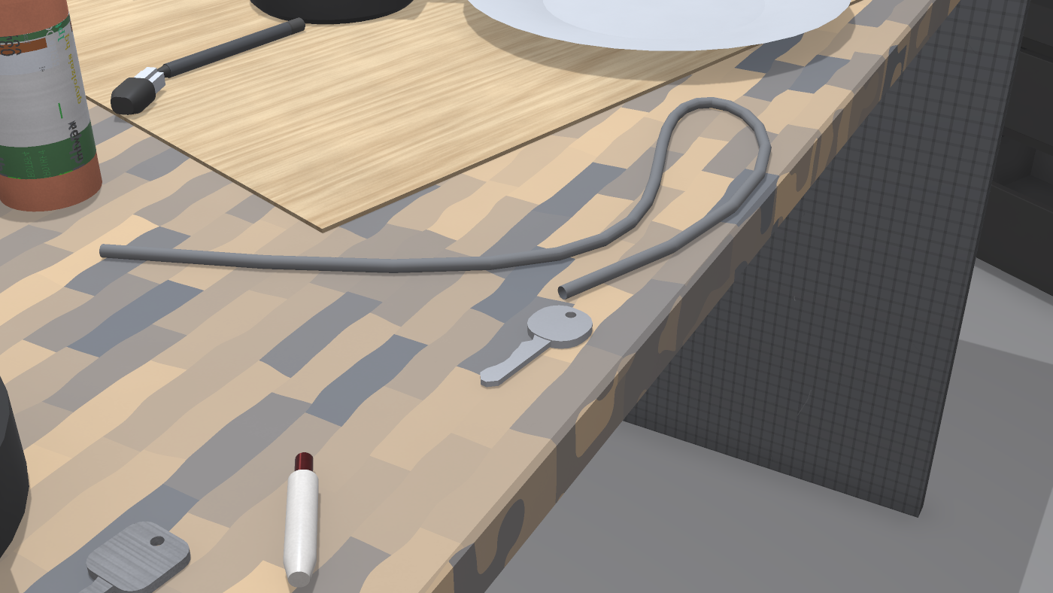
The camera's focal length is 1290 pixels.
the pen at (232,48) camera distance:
0.668 m
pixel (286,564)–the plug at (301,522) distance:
0.014 m
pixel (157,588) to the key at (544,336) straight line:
0.158 m
